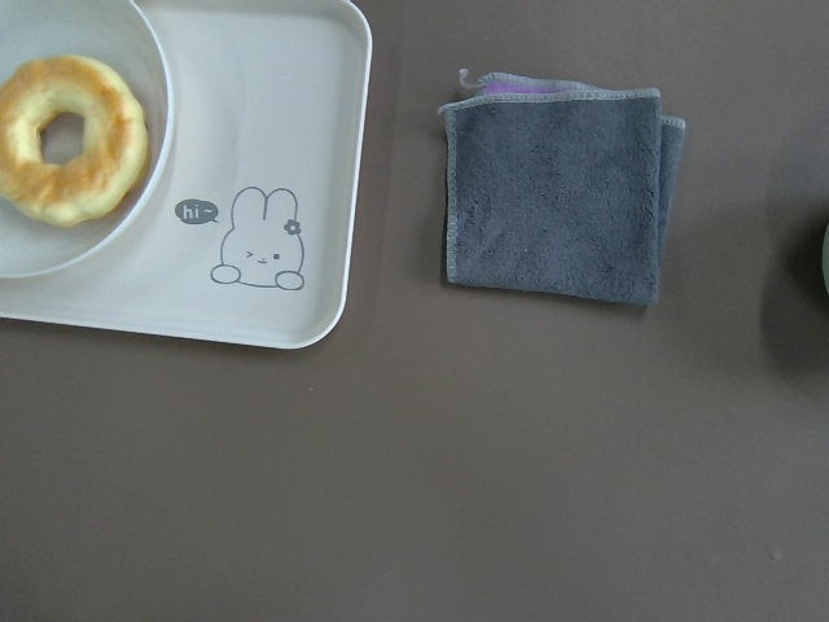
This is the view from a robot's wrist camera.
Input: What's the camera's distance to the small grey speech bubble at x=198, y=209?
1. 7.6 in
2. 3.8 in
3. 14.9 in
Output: 3
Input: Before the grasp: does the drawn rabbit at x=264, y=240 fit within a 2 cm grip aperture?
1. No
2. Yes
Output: 1
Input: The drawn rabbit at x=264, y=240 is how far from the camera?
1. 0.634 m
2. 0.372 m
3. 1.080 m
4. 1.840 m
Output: 2
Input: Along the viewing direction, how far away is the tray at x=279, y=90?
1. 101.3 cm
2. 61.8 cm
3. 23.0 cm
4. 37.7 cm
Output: 4
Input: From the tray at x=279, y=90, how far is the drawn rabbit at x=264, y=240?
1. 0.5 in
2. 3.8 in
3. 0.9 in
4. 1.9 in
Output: 2
